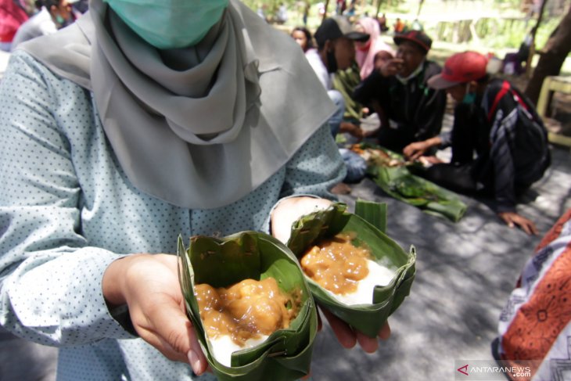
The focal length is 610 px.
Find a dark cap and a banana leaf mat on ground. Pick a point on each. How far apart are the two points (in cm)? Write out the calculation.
Dark cap: at (337, 30), depth ≈ 281.9 cm
Banana leaf mat on ground: at (408, 183), depth ≈ 262.8 cm
Gap across the image ≈ 76.6 cm
Depth gap = 281.9 - 262.8 = 19.1 cm
Total distance = √(gap across the image² + depth gap²) = √(76.6² + 19.1²) = 78.9 cm
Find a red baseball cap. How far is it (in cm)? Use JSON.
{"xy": [460, 70], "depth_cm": 252.7}
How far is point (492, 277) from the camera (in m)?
2.153
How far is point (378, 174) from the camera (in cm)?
270.5
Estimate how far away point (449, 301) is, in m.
2.054
